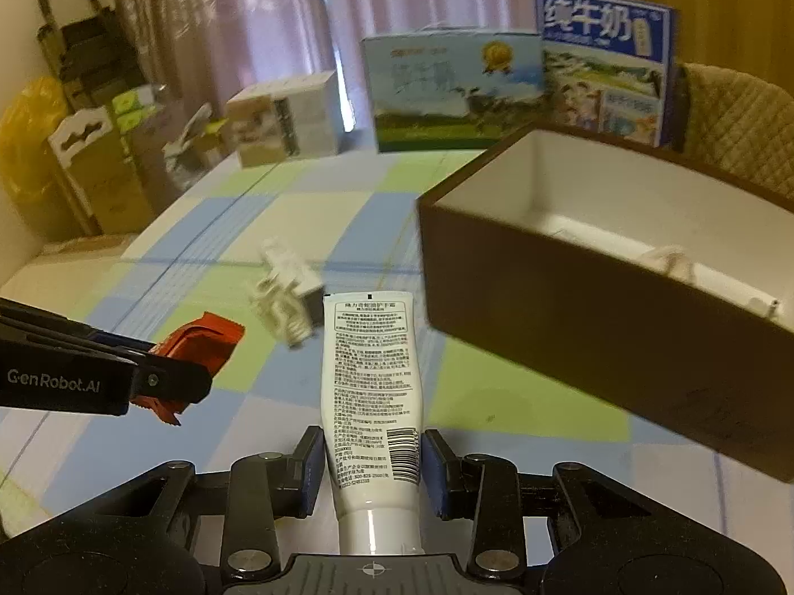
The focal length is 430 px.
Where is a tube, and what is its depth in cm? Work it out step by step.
Pixel: (371, 393)
Endpoints: (321, 425), (422, 421)
Size in the image = √((422 - 321)² + (425 - 421)²) = 101 px
Physical size ≈ 3.5 cm
Distance = focal length × physical size / size in the image = 430 × 3.5 / 101 = 14.9 cm
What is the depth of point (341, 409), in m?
0.149
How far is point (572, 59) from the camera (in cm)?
50.2
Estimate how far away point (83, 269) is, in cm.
114.9
